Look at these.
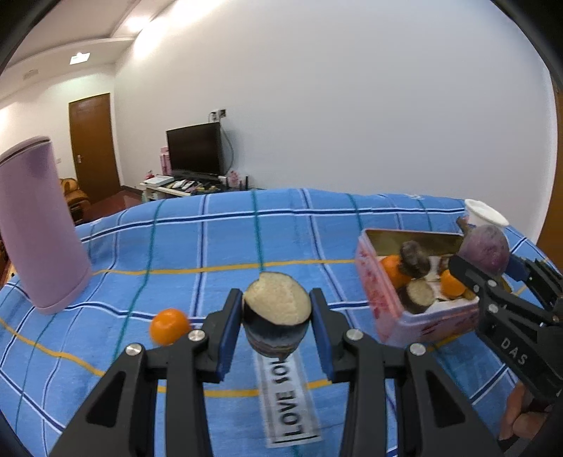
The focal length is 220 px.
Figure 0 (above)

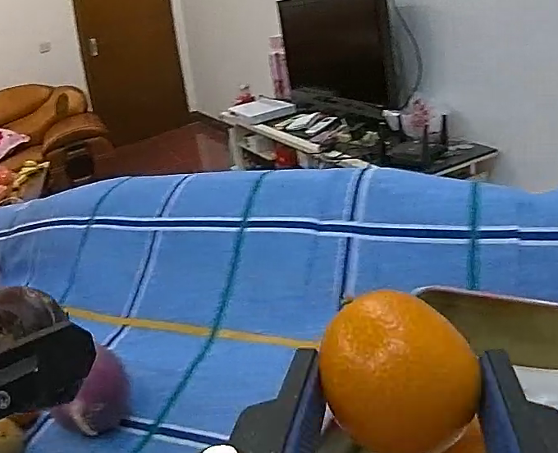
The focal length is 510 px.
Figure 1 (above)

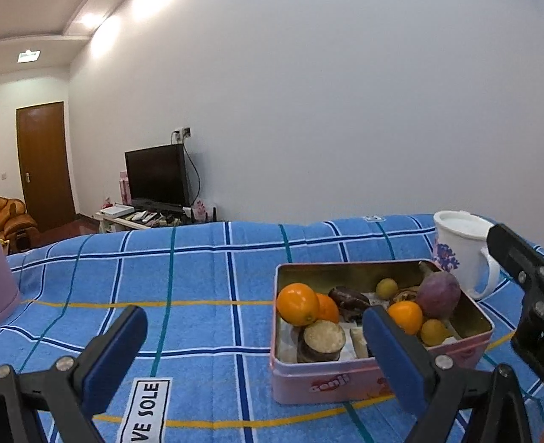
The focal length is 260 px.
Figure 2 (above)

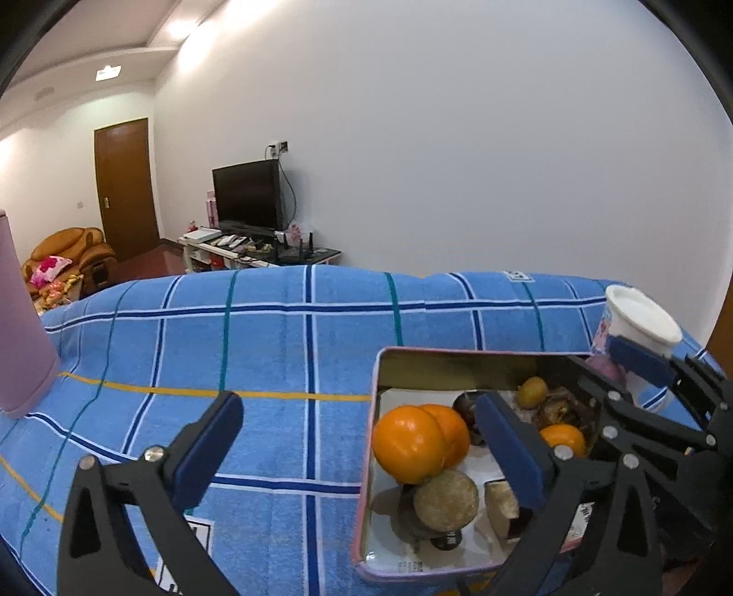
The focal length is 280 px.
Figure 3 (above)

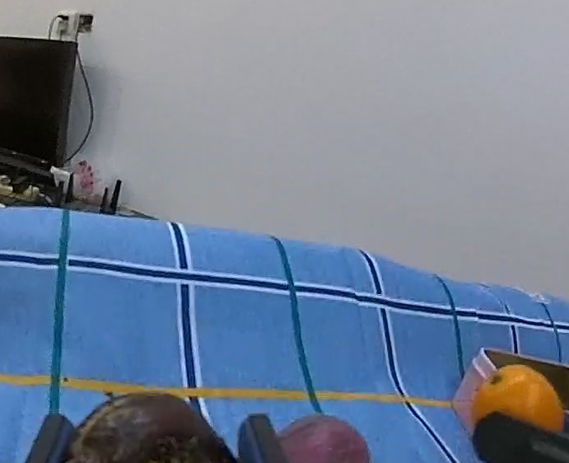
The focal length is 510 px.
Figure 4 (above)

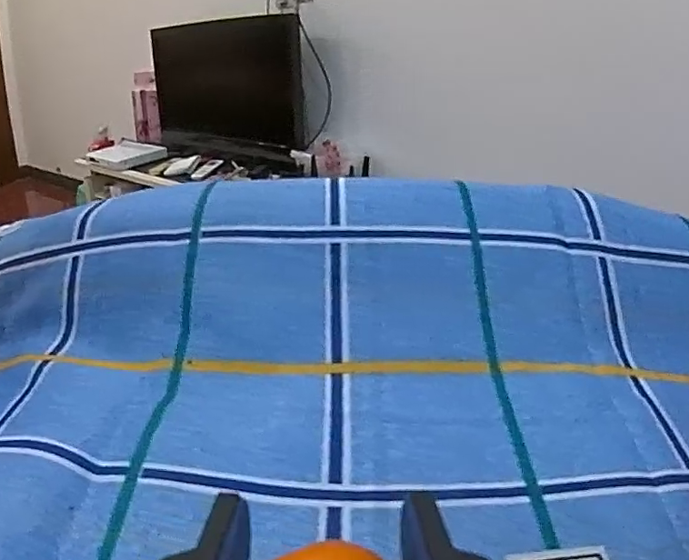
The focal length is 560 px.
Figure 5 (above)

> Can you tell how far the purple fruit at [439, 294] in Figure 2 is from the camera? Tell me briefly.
Roughly 20.4 cm from the viewpoint.
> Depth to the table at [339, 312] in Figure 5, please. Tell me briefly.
Estimated at 28.5 cm.
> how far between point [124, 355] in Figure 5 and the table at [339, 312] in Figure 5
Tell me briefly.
Just about 11.4 cm.
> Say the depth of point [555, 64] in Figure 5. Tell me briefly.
Depth: 123.4 cm.
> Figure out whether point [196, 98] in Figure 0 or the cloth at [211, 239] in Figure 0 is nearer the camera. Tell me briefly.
Should be the cloth at [211, 239] in Figure 0.
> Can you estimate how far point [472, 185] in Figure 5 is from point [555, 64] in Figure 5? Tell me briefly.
It comes to 111.1 cm.
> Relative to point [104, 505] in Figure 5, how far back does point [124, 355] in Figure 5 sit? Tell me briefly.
It's 9.2 cm deeper.
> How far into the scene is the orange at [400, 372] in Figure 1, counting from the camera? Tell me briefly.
Roughly 9.8 cm.
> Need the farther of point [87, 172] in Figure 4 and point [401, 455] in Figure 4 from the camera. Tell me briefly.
Point [87, 172] in Figure 4 sits farther back.
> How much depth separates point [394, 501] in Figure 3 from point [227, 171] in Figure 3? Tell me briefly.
Point [227, 171] in Figure 3 is farther by 148.6 cm.
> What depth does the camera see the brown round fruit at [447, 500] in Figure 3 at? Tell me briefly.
10.9 cm.
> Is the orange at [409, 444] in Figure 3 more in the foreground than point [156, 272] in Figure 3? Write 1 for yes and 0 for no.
1
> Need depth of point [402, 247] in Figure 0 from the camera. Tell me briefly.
About 19.7 cm from the camera.
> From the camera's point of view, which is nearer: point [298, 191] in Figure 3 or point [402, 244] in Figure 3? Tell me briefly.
It looks like point [402, 244] in Figure 3 is nearer.
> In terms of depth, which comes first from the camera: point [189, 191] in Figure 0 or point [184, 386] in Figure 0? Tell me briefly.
Point [184, 386] in Figure 0, by the look of it.
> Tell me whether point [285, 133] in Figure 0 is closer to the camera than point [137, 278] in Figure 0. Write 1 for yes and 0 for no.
0
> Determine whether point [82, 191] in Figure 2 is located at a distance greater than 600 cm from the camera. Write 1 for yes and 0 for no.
0
